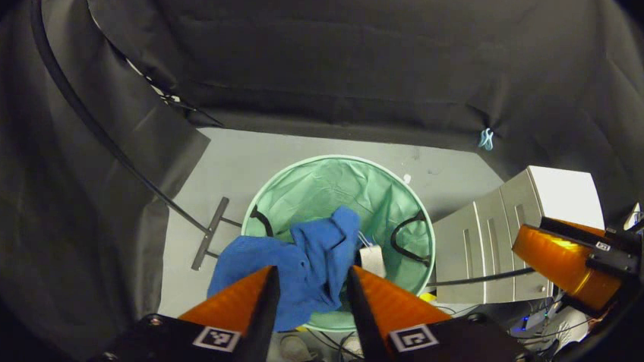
Say the depth of point x=296, y=136. Tell me briefly.
The camera is 42 inches from point x=296, y=136.
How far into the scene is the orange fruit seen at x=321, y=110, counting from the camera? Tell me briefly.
I can't find the orange fruit in this picture.
The grey cabinet seen at x=490, y=234 is how far from the camera? Tell me briefly.
I'd say 22 inches.
